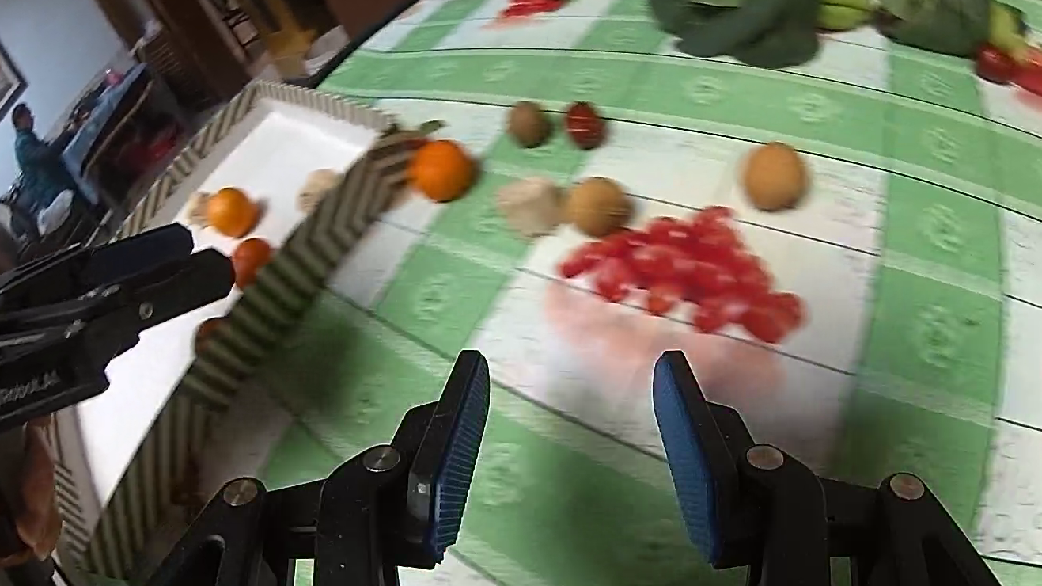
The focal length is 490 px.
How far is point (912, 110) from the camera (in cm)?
19.2
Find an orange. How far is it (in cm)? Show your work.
Location: (442, 170)
Opposite edges: (422, 193), (461, 147)
Apparent size = √((461 - 422)² + (193 - 147)²) = 60 px
Actual size ≈ 3.0 cm
Distance = focal length · actual size / apparent size = 490 · 3.0 / 60 = 24.5 cm
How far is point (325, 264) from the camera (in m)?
0.232
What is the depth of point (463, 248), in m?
0.220
